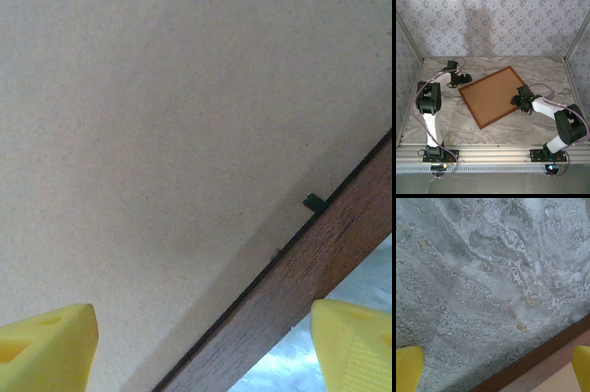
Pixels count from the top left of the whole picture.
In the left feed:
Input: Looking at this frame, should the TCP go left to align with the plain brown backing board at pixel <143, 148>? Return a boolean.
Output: True
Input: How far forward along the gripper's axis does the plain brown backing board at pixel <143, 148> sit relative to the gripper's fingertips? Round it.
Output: 0.05 m
